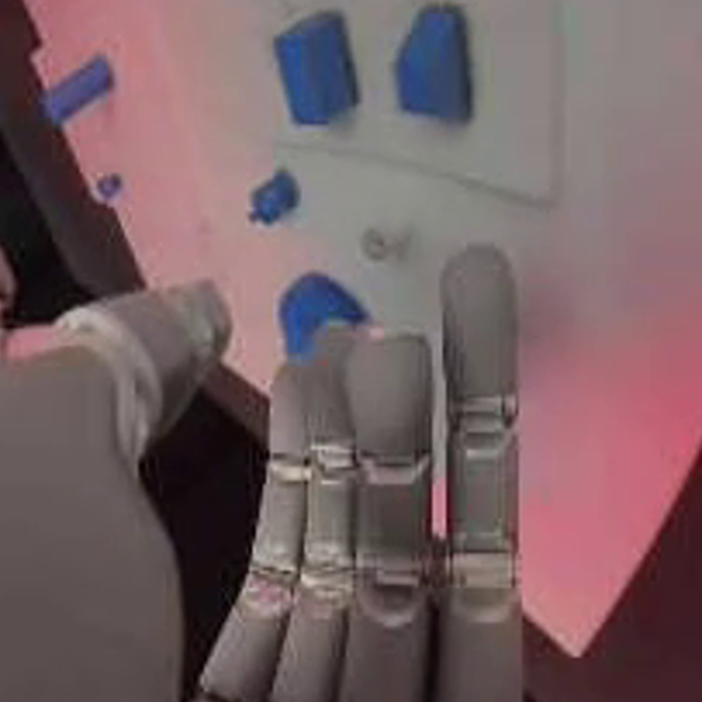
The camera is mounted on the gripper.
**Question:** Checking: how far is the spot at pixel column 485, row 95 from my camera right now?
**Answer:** 0.114 meters

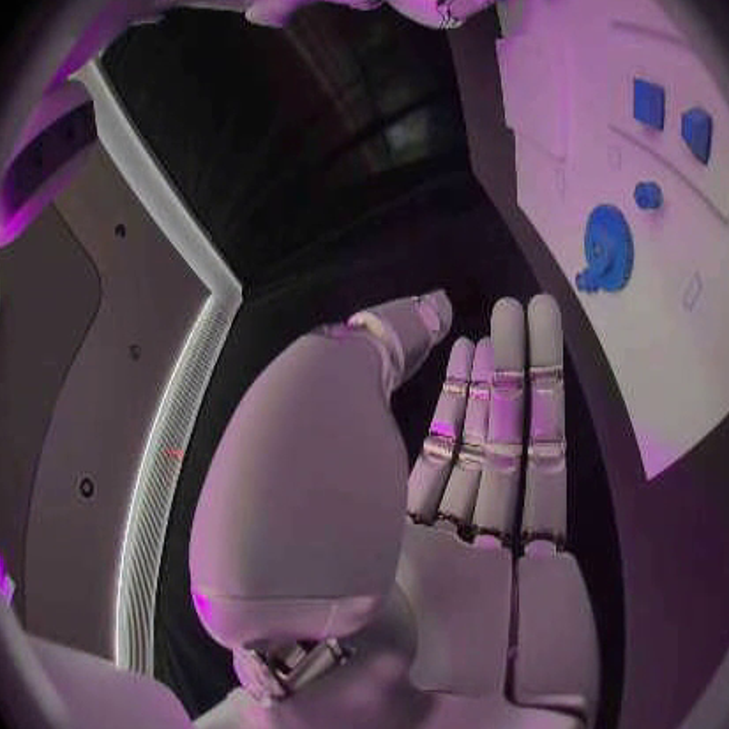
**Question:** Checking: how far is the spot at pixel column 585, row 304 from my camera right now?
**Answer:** 0.192 meters

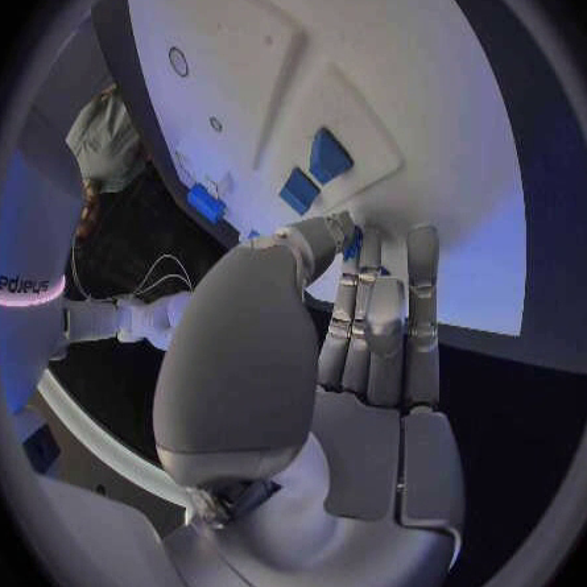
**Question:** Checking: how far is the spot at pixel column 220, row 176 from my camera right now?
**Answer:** 0.175 meters

